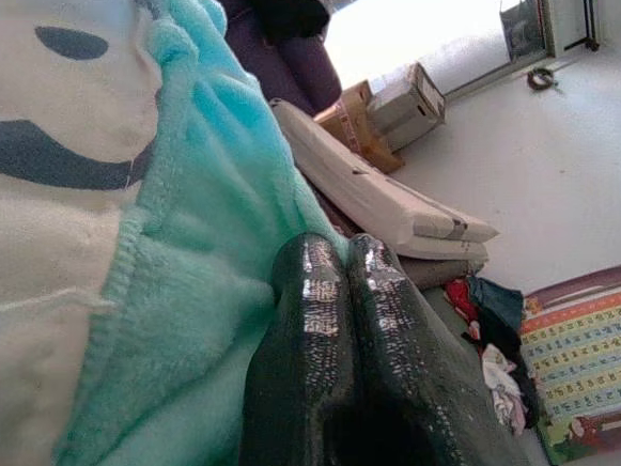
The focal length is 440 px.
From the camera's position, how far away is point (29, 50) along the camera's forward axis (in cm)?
9.5

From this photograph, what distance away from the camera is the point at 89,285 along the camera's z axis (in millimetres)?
69

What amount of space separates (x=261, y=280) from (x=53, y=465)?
1.95 inches

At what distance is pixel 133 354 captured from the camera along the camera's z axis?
70 mm

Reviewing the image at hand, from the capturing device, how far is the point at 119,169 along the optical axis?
0.291ft

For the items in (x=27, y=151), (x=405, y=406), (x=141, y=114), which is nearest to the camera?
(x=405, y=406)

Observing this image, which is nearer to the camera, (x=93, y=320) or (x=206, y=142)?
(x=93, y=320)

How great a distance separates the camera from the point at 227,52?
0.402 ft

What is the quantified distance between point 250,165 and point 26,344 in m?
0.064

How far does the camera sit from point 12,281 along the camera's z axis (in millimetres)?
64

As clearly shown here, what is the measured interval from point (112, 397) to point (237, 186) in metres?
0.055

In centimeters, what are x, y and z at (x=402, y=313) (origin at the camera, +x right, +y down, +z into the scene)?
(1.4, 1.2, 6.7)

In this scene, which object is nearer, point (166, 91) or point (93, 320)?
point (93, 320)

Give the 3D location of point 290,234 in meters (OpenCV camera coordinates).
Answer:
(-0.005, 0.000, 0.105)

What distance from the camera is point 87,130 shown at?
0.089 metres

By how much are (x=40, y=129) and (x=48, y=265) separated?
0.032 meters

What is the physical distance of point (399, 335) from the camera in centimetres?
6.3

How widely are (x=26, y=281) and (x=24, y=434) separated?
0.070ft

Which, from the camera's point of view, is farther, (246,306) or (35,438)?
(246,306)

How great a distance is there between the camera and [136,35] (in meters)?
0.113

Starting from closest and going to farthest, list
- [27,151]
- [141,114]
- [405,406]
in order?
[405,406]
[27,151]
[141,114]

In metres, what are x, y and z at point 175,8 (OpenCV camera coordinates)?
(-0.037, -0.062, 0.117)

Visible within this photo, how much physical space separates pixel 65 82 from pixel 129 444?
75mm
